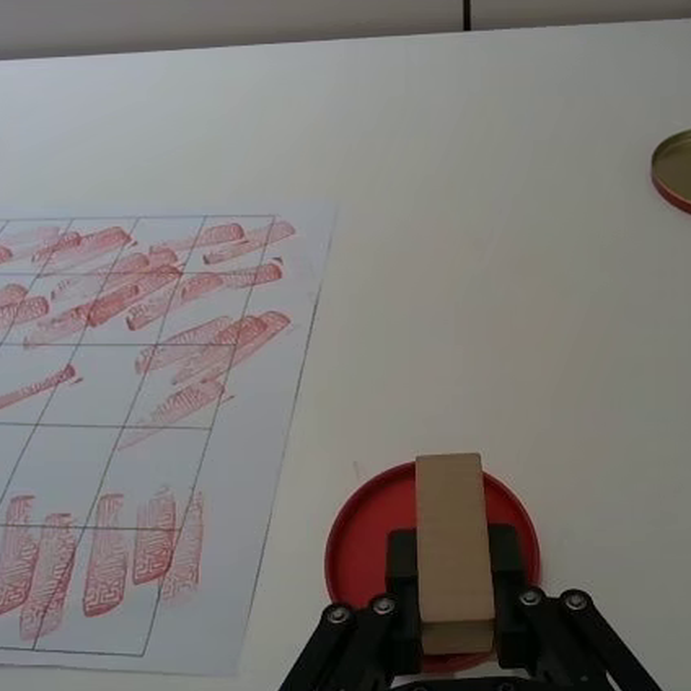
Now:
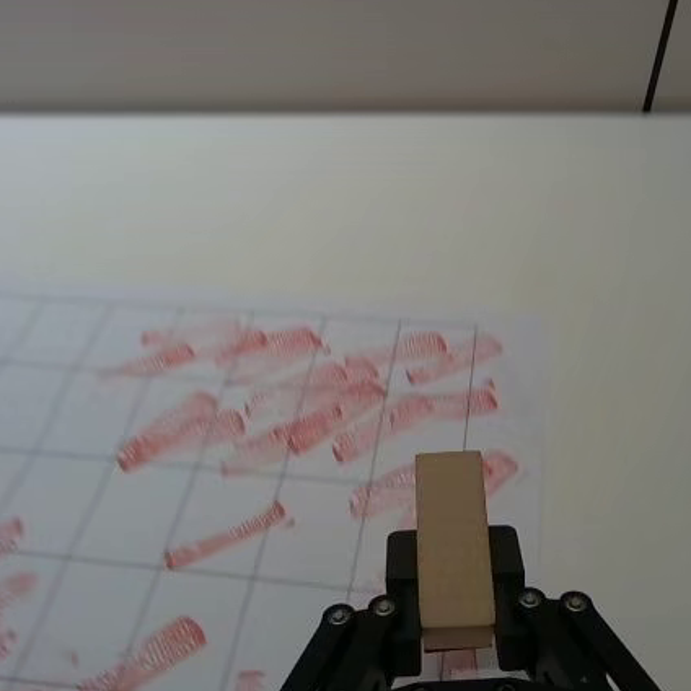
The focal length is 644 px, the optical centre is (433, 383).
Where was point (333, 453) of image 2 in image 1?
[126, 323]
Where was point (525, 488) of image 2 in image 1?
[296, 338]
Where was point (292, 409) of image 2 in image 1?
[94, 291]
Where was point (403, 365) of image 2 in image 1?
[201, 251]
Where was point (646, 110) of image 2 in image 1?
[466, 29]
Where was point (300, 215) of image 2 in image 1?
[127, 138]
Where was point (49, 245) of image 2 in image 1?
out of view
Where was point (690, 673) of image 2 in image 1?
hidden
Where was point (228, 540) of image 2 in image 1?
[20, 397]
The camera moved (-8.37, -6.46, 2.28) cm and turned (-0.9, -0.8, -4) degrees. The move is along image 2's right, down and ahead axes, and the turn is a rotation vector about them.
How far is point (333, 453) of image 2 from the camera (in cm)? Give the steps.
Same point in image 1: (126, 323)
Lens distortion: small
Without the rotation = (126, 323) rotated by (0.9, 0.8, 4) degrees = (142, 292)
Shift in x = 142 - 333 = -191 px
Pixels from centre = 142 - 433 = -291 px
Depth = (focal length * move right - pixels from centre * move ahead) / shift = (644 * (-8.37) - (-291) * 2.28) / (-191) = (-5390.28 - (-663.48)) / (-191) = -4726.8 / (-191) = 24.7 cm
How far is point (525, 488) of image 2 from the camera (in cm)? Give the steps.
Same point in image 1: (296, 338)
Lens distortion: small
Without the rotation = (296, 338) rotated by (0.9, 0.8, 4) degrees = (309, 319)
Shift in x = 309 - 525 = -216 px
Pixels from centre = 309 - 433 = -124 px
Depth = (focal length * move right - pixels from centre * move ahead) / shift = (644 * (-8.37) - (-124) * 2.28) / (-216) = (-5390.28 - (-282.72)) / (-216) = -5107.56 / (-216) = 23.6 cm
